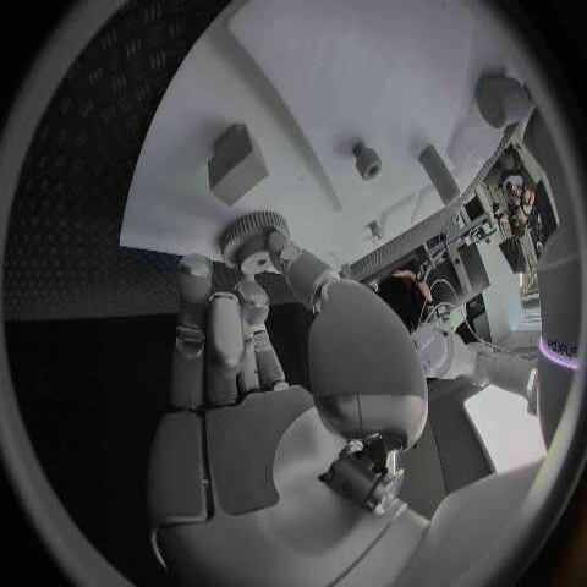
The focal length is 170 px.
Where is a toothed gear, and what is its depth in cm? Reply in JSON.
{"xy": [241, 231], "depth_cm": 11.2}
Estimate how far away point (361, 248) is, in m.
0.30
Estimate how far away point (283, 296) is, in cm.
40.1
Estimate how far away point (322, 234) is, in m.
0.19
